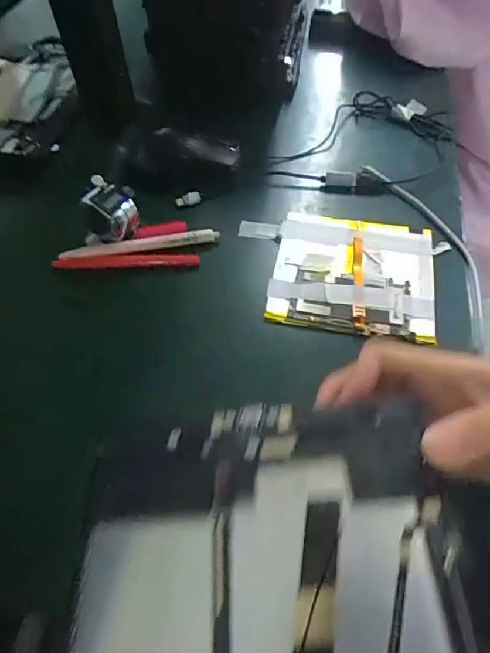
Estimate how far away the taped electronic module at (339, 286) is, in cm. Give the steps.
Edges: (273, 270), (435, 289)
True size across the view ≈ 13.6 cm
Size in pixels = √((435 − 273)² + (289 − 270)²) = 163 px
Focal length ≈ 460 px
Depth = focal length × true size / size in pixels = 460 × 13.6 / 163 = 38.4 cm
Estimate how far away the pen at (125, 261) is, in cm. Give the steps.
Edges: (51, 263), (200, 260)
True size across the view ≈ 12.8 cm
Size in pixels = √((200 − 51)² + (263 − 260)²) = 149 px
Depth = focal length × true size / size in pixels = 460 × 12.8 / 149 = 39.5 cm
